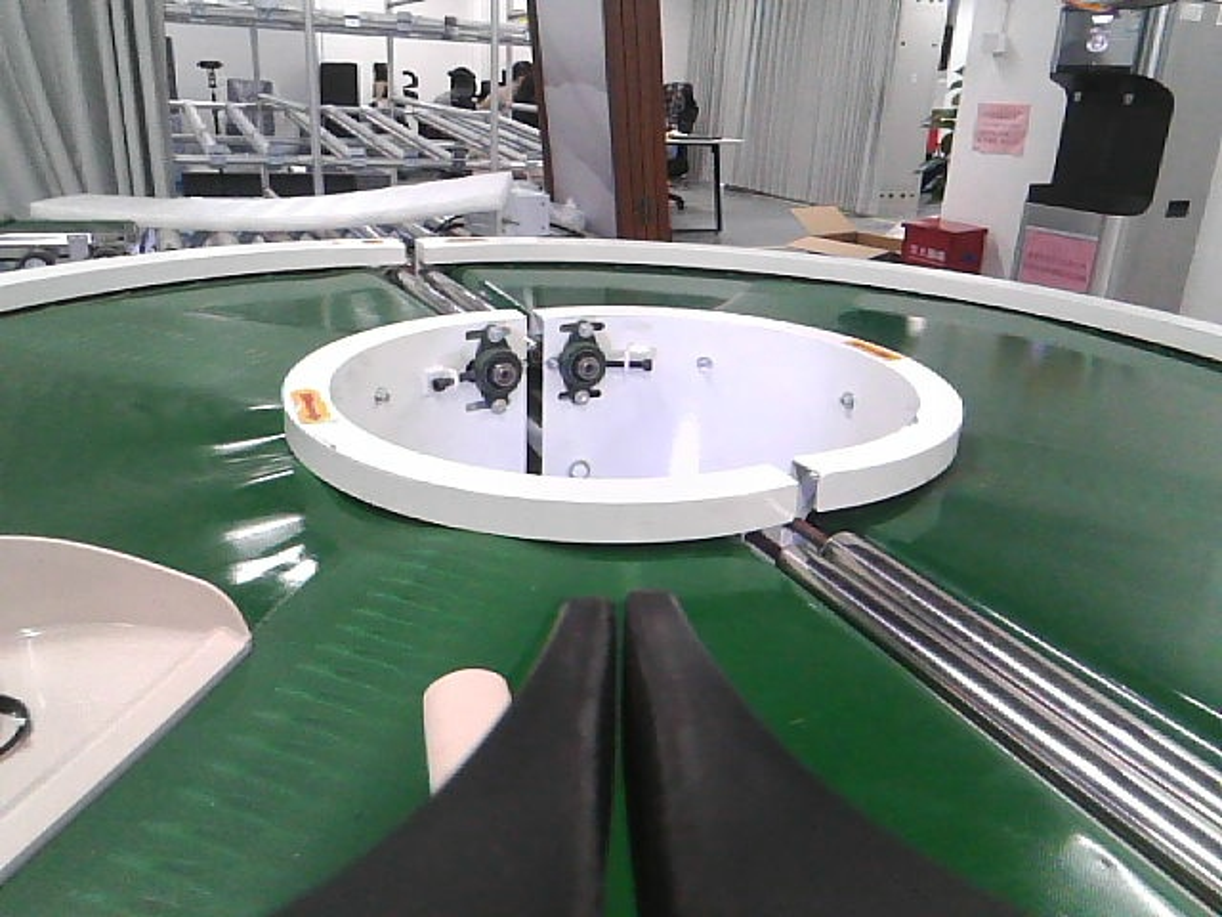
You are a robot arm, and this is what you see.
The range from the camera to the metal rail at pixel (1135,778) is 18.2 inches.
